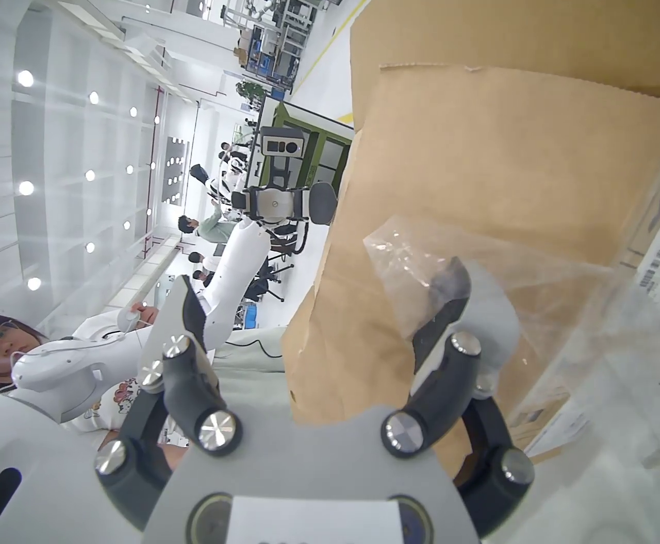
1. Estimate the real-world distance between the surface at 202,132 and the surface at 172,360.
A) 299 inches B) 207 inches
A
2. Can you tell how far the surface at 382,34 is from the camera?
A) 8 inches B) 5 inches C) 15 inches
A
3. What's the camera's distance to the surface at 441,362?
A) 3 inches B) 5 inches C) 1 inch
A
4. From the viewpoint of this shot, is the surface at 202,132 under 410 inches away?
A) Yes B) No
A
